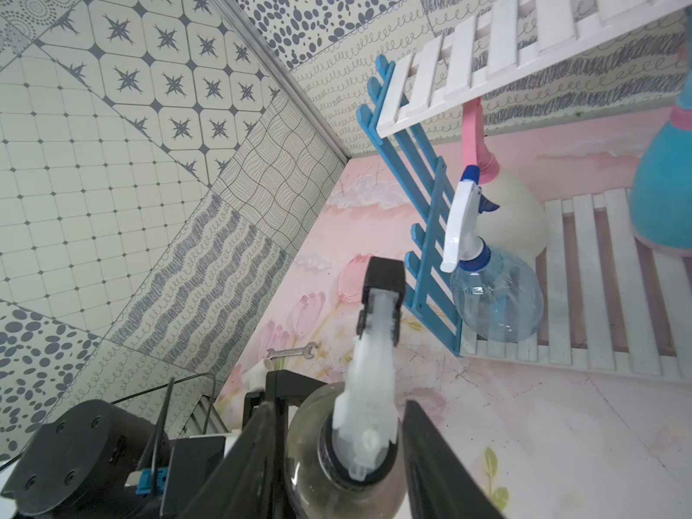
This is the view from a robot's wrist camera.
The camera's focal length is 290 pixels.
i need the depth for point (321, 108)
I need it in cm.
77.9 cm.
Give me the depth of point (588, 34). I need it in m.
0.179 m.
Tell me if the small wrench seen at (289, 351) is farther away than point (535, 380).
Yes.
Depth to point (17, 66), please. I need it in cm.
43.4 cm.
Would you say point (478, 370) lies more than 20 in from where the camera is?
No.
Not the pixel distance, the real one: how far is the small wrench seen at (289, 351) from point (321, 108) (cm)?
59.0 cm.
